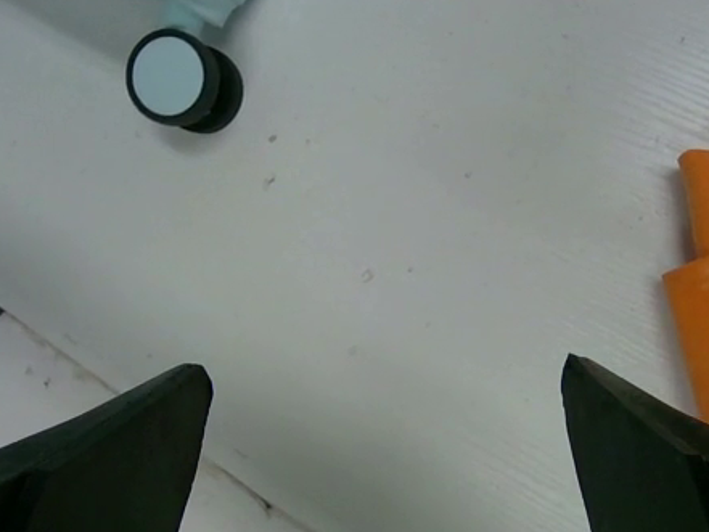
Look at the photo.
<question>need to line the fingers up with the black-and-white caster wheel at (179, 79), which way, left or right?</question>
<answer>left</answer>
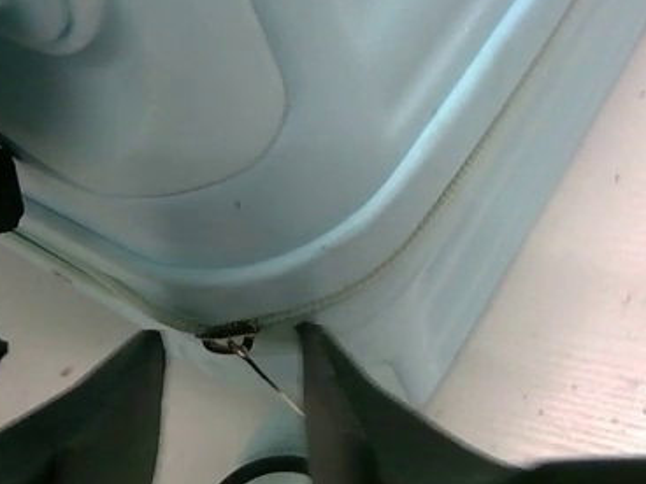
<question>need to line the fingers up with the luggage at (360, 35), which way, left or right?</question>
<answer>right</answer>
